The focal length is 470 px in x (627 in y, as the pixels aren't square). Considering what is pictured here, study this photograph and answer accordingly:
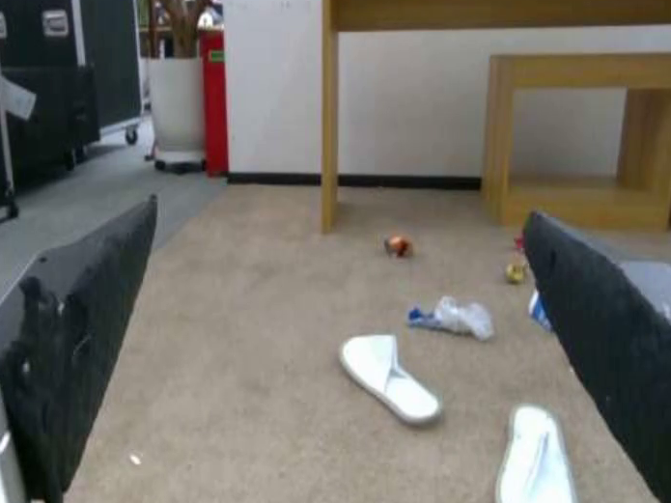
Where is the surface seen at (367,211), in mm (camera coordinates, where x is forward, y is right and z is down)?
(1929, 127, -123)

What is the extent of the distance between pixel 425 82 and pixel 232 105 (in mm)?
923

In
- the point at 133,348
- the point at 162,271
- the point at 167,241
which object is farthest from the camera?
the point at 167,241

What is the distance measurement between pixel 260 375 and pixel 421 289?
541 millimetres

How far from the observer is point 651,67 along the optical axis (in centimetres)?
163.3

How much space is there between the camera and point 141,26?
3.366 metres

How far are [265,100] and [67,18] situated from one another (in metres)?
1.293

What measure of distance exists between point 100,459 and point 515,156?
195.9 cm

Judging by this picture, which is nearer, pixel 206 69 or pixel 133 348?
pixel 133 348

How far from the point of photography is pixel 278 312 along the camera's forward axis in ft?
4.003

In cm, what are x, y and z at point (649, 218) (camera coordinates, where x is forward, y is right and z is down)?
(173.5, 111.2, -8.9)

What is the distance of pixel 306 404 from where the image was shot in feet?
3.000

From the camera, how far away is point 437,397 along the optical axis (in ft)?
3.080

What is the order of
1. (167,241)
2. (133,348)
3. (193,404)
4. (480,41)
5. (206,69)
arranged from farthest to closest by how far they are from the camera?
(206,69) → (480,41) → (167,241) → (133,348) → (193,404)

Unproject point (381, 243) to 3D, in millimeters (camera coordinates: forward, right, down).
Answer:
(1629, 156, -21)

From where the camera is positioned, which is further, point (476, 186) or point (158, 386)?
point (476, 186)

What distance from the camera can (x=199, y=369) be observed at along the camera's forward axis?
1.000 m

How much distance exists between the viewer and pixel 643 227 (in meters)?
1.740

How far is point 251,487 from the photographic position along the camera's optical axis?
73.9 centimetres

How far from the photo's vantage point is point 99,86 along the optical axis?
9.141ft

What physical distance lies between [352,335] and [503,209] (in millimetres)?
923

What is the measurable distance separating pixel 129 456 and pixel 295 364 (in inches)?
14.23
